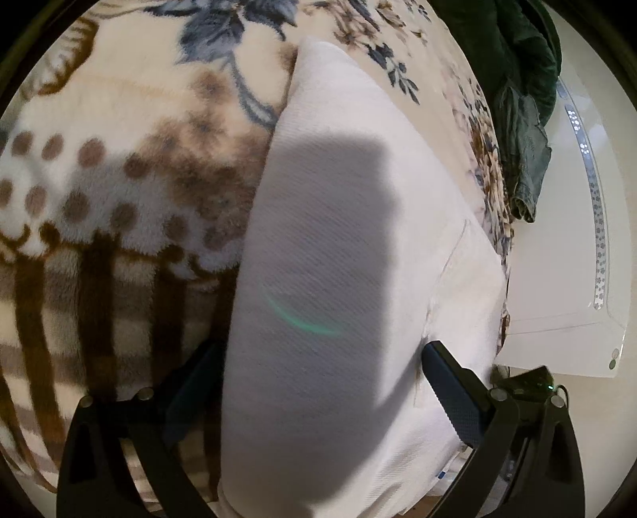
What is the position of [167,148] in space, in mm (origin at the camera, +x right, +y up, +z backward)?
(-57, 46, -71)

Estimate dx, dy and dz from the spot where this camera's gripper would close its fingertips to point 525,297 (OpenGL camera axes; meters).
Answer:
(0.572, -0.039, -0.365)

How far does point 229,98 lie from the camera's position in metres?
0.081

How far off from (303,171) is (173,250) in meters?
0.055

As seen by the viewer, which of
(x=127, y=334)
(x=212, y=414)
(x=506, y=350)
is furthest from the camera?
(x=506, y=350)

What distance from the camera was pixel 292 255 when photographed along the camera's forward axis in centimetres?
7.8

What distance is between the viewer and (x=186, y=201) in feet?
0.257

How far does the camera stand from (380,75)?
137mm

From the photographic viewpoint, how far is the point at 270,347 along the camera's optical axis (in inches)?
2.96

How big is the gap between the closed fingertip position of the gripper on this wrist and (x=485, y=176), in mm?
367

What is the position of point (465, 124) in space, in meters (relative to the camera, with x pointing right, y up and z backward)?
(0.207, 0.209, -0.254)

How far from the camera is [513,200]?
1.385ft

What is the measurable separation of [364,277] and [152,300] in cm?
7.7

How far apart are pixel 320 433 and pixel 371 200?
8.8 centimetres

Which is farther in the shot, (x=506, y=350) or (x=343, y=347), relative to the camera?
(x=506, y=350)

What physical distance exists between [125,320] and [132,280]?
1.5cm

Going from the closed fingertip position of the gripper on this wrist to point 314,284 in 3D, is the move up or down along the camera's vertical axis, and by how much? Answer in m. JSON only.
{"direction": "up", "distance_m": 0.030}

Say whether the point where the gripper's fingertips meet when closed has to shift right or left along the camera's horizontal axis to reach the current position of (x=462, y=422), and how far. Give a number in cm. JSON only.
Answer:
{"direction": "right", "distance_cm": 5.6}

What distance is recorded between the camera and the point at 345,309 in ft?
0.264

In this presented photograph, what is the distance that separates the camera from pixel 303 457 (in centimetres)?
7.3

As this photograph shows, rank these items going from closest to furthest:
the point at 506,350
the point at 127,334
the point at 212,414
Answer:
the point at 127,334 < the point at 212,414 < the point at 506,350

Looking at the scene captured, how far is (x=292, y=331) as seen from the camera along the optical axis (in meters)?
0.076

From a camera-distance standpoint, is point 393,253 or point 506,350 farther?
point 506,350

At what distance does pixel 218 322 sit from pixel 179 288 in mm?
21

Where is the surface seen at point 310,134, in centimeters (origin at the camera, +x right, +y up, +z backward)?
(-0.3, 5.0, -8.0)

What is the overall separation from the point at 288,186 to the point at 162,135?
55 mm
